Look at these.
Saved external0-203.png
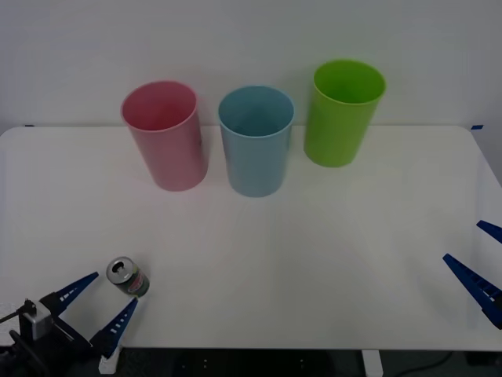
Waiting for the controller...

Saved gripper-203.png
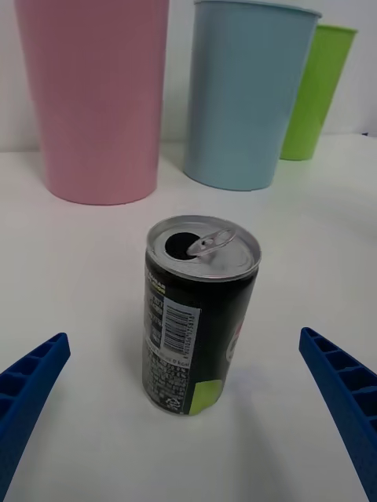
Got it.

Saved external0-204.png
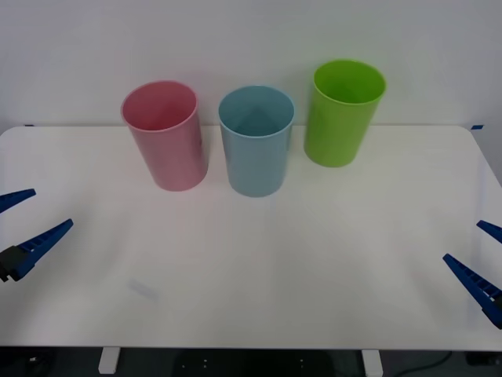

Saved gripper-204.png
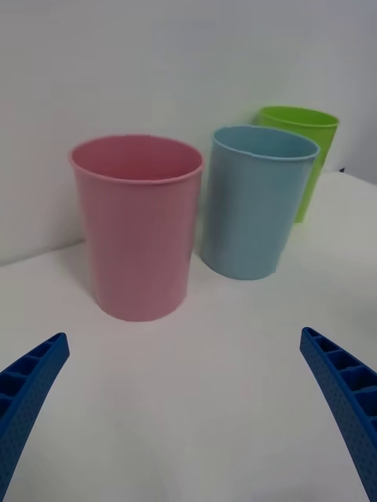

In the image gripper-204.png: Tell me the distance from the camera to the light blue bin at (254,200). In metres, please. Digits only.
0.457
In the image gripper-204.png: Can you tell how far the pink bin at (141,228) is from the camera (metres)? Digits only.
0.356
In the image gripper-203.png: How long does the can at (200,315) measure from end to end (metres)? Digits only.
0.113
